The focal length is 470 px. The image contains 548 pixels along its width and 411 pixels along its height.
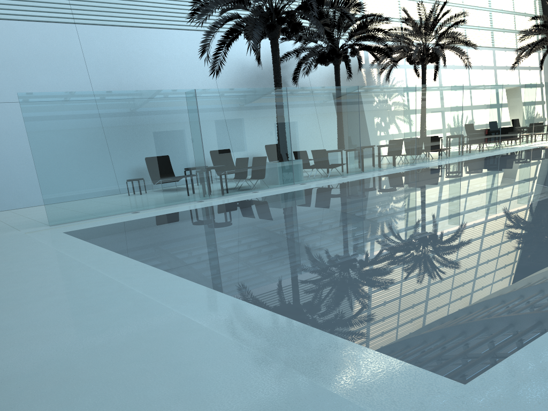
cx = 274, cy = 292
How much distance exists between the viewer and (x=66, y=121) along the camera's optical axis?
9764mm

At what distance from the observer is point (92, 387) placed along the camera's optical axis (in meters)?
2.74

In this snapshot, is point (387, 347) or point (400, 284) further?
point (400, 284)

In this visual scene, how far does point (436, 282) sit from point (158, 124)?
8851mm

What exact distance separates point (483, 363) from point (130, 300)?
3.03m

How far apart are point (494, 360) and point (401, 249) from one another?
2.85 m

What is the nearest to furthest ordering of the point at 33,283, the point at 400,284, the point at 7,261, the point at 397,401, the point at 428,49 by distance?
1. the point at 397,401
2. the point at 400,284
3. the point at 33,283
4. the point at 7,261
5. the point at 428,49

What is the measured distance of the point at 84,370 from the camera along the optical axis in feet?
9.80

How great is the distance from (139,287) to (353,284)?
2.17m

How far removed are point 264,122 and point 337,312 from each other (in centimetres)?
1023

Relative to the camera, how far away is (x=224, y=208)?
10.4 m

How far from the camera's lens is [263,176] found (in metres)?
13.0

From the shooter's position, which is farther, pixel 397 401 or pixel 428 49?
pixel 428 49

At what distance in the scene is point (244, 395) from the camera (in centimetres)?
250

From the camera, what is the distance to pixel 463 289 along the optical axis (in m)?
3.89

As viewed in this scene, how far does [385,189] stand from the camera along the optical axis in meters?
11.0

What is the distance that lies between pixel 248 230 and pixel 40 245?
3.48m

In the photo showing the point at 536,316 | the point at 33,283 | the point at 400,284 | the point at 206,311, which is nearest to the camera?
the point at 536,316

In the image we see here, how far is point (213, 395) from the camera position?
8.29 feet

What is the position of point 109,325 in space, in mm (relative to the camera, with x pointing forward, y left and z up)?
(3728, 1311, -266)

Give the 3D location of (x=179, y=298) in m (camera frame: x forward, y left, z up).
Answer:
(4.33, 0.88, -0.06)

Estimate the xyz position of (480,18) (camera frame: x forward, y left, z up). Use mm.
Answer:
(29551, -13066, 17311)

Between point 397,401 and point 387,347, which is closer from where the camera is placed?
point 397,401
